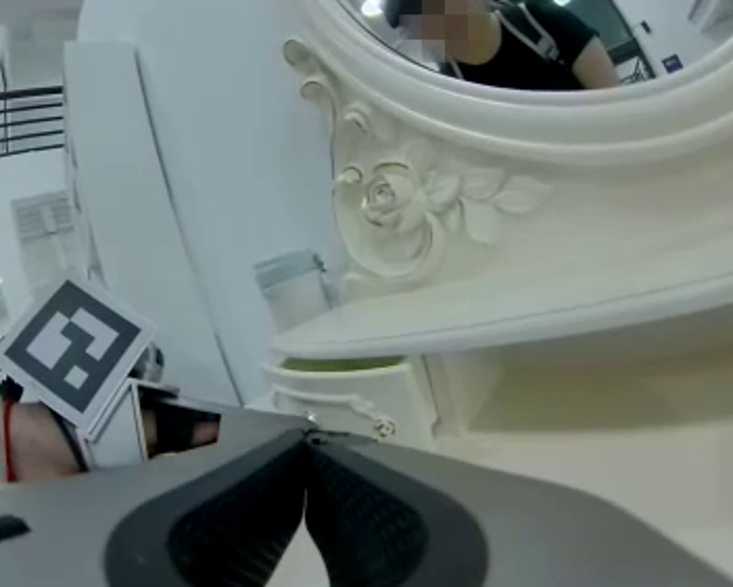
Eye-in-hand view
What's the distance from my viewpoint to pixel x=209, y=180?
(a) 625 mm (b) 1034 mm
a
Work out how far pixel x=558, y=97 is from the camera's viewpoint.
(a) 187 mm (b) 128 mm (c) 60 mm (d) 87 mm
a
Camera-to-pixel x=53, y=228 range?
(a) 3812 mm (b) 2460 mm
b
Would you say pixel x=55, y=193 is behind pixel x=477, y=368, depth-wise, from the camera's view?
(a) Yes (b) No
a
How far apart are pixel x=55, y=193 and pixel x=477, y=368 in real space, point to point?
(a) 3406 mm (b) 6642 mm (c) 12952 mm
a
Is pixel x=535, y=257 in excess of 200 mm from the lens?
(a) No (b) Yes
b
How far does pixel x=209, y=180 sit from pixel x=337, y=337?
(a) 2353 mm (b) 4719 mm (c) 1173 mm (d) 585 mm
d
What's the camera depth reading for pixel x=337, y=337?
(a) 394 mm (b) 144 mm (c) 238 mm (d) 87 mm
c
